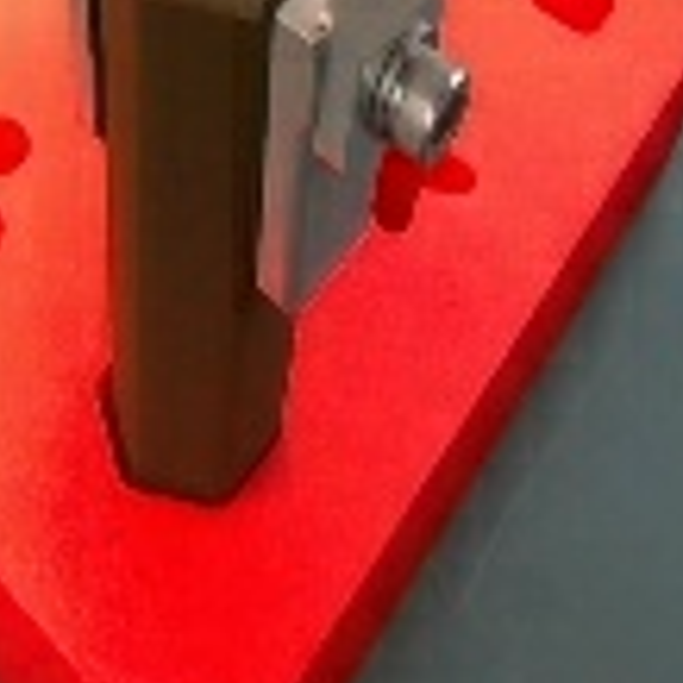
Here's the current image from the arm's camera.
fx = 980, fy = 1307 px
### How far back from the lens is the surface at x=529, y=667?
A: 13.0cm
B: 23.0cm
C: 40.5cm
B

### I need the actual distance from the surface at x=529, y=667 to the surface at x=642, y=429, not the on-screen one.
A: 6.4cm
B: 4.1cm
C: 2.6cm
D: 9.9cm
A

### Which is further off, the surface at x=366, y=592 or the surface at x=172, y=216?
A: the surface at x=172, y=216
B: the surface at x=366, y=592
B

